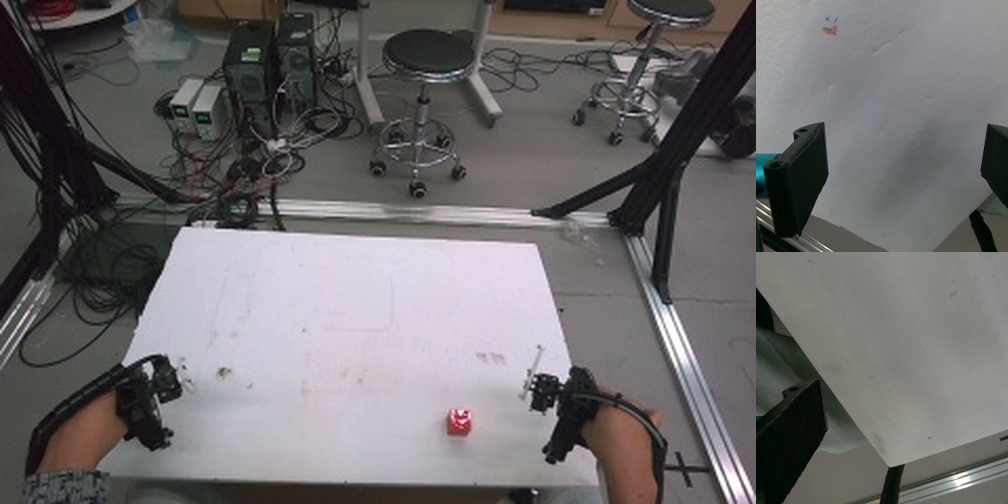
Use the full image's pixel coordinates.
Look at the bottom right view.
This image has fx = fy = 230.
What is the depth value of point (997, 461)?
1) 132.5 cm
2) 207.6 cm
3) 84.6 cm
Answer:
3) 84.6 cm
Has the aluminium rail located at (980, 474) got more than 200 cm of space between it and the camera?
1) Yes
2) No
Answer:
2) No
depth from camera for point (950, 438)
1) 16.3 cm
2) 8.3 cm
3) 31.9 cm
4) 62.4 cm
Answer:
1) 16.3 cm
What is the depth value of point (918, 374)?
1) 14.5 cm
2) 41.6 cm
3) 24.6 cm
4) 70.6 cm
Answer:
1) 14.5 cm
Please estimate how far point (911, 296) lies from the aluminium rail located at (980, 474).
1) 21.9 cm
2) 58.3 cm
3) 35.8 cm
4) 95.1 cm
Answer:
4) 95.1 cm
